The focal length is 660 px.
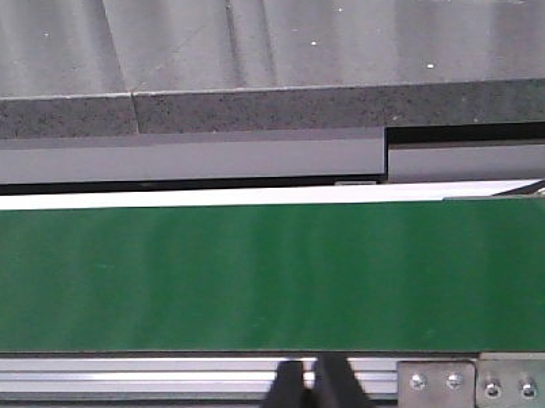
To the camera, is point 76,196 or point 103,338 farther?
point 76,196

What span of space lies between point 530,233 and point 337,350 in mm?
147

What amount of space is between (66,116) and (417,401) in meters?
0.428

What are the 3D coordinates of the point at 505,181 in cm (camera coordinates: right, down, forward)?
(20.8, -2.0, 58.9)

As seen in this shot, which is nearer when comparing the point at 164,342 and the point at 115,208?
the point at 164,342

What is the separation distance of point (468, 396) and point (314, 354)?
0.070 meters

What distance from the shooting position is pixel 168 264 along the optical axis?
373 mm

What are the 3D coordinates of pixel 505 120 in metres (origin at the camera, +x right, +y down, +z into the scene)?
(0.195, -0.070, 0.555)

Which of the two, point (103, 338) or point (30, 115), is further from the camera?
point (30, 115)

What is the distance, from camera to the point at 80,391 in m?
0.316

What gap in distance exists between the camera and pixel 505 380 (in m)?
0.277

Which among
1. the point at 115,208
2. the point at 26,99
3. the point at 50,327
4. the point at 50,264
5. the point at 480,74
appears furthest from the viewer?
the point at 26,99

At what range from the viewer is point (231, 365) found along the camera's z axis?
0.983ft

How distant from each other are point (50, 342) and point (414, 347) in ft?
0.555

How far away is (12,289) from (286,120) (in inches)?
11.34

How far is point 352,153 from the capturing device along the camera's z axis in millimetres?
599

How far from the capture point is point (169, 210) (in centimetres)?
43.3

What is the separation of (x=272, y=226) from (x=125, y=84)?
10.99 inches

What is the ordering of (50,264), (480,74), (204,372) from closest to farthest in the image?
1. (204,372)
2. (50,264)
3. (480,74)

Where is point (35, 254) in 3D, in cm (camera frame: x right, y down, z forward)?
(-13.7, 3.0, 39.6)

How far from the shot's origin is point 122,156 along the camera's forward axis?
624 mm

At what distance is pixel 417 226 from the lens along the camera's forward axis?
1.265ft

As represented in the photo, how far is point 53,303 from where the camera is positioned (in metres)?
0.348
